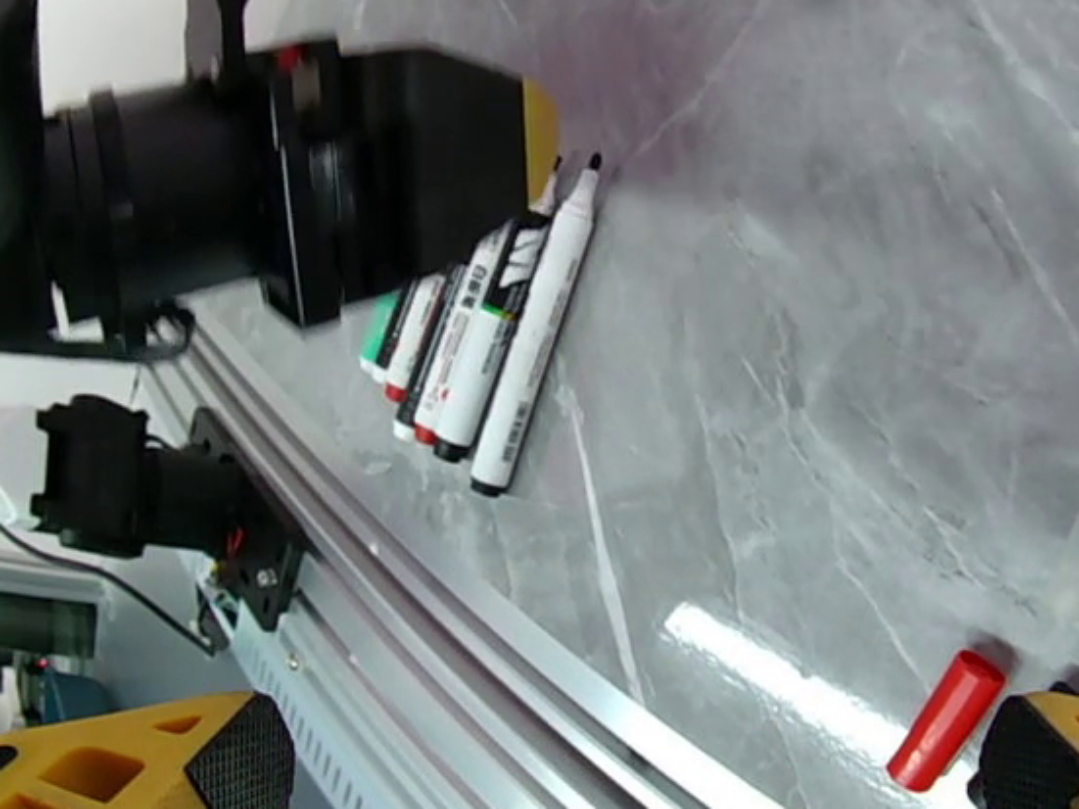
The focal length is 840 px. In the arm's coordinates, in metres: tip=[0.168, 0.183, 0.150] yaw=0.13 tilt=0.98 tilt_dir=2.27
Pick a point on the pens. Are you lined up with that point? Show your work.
Pens: at (504, 322)
Going straight down, the gripper lands at: (971, 649)
Offset right in the image ≈ -0.174 m
Offset up in the image ≈ 0.126 m
Image right, in the arm's axes = (cos(yaw), sin(yaw)) = (cos(0.13), sin(0.13)) = (0.992, 0.130)
Image up, in the arm's axes = (-sin(yaw), cos(yaw)) = (-0.130, 0.992)
Move = offset right × image right + offset up × image up = -0.174 × (0.992, 0.130) + 0.126 × (-0.130, 0.992) = (-0.189, 0.102) m
New position = tip + move = (0.168, 0.183) + (-0.189, 0.102) = (-0.021, 0.285) m
Distance to move = √((-0.189)² + 0.102²) = 0.215 m
Lined up (within 0.02 m)? 0.215 ≥ 0.02, so no
